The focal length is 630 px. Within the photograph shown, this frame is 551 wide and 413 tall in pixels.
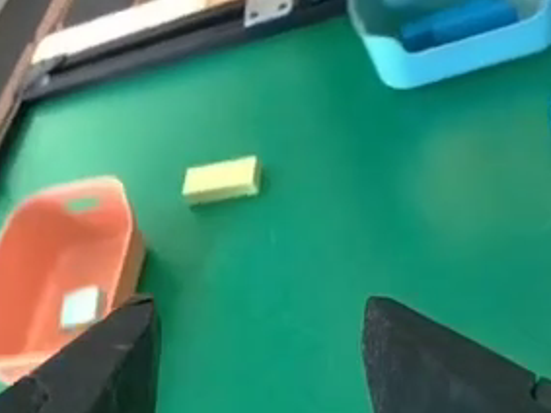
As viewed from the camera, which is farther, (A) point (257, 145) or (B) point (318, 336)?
(A) point (257, 145)

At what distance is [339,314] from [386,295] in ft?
0.101

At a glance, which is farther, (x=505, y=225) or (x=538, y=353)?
(x=505, y=225)

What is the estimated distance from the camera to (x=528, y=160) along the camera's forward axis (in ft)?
1.420

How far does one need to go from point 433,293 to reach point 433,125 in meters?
0.153

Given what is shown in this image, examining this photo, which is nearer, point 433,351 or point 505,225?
point 433,351

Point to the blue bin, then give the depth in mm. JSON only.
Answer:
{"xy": [456, 0], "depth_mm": 571}

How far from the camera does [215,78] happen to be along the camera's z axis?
0.635 metres

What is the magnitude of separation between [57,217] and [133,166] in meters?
0.105

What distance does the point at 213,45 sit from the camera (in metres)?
0.670

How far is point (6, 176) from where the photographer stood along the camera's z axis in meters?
0.641

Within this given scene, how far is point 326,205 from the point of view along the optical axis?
0.463m

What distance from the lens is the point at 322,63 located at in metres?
0.590

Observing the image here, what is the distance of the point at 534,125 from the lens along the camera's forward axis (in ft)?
1.490

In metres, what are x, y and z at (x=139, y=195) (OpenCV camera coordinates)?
(-0.120, -0.009, 0.544)

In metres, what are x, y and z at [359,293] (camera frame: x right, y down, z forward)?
(0.051, 0.054, 0.401)

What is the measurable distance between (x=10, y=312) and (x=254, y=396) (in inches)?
8.12

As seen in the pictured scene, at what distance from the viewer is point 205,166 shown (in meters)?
0.543
